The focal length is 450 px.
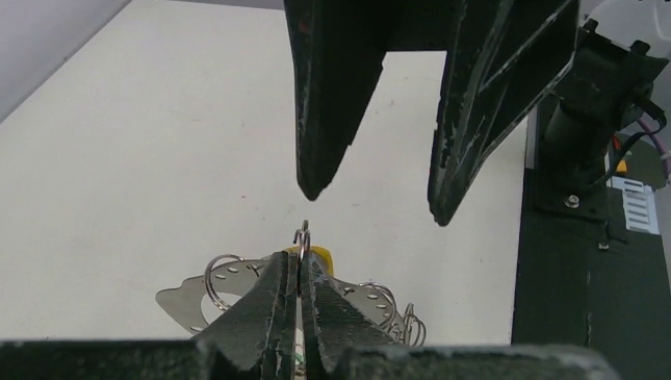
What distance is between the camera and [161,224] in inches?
19.27

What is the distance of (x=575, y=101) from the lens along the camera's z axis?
0.45 metres

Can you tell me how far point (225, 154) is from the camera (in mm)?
552

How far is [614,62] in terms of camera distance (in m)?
0.42

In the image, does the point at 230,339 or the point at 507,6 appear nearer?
the point at 230,339

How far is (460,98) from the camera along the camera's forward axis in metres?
0.15

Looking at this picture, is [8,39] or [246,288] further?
[8,39]

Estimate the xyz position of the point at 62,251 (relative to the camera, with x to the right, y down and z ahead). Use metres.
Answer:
(-0.301, 0.067, 0.473)

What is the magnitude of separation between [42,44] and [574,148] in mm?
736

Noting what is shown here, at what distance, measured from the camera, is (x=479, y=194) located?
0.51 metres

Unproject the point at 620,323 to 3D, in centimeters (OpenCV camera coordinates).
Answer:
(25.0, 11.7, 40.6)

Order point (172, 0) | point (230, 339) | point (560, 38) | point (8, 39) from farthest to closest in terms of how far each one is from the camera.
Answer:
point (172, 0), point (8, 39), point (560, 38), point (230, 339)

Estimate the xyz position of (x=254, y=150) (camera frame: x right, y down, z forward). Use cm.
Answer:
(-10.1, -4.9, 55.4)

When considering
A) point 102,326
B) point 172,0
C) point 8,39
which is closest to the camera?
point 102,326

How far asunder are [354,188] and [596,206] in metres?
0.25

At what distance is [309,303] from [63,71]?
758mm

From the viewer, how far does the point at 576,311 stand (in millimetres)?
416

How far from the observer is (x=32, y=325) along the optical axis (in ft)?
1.41

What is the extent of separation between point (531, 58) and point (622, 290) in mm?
356

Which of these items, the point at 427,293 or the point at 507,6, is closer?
the point at 507,6

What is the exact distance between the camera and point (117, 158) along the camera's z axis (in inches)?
21.85

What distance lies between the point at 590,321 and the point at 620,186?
173 mm
